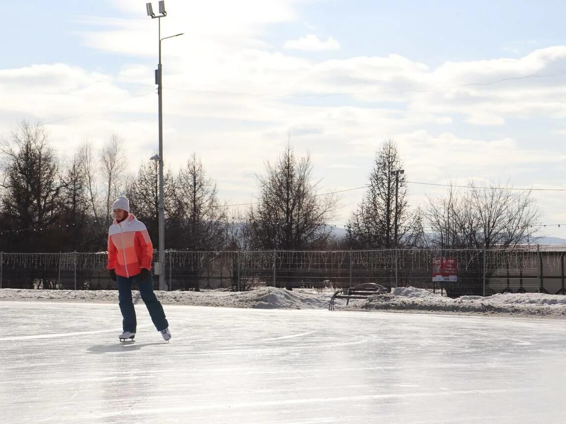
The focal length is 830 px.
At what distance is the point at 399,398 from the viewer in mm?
6400

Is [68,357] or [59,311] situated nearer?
[68,357]

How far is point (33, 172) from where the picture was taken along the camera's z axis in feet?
196

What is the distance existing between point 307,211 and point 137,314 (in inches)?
1220

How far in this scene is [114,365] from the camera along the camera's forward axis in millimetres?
8230

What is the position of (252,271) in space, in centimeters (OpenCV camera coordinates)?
(-120, 230, 3210)

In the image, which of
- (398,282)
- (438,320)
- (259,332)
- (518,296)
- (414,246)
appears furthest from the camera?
(414,246)

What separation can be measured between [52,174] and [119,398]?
5678 centimetres

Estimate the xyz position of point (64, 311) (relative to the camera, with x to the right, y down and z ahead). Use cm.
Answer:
(-490, 223, 1854)

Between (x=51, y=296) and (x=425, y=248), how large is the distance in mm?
13367

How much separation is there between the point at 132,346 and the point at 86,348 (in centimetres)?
58

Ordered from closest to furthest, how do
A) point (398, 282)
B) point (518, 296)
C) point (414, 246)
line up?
point (518, 296) < point (398, 282) < point (414, 246)

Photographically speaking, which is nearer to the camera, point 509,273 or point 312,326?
point 312,326

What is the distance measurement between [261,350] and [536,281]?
995 inches

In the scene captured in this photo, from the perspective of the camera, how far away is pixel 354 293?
83.3ft

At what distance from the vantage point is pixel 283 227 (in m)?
47.4

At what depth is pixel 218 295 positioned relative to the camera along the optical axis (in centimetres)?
2649

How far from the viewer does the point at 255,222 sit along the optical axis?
48.6m

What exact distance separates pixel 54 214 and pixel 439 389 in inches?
2203

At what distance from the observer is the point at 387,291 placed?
27680mm

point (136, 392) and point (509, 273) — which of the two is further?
point (509, 273)

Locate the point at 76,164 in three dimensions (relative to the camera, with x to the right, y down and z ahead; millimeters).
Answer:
(-18089, -4184, 72414)

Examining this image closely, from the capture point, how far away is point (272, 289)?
24.9m
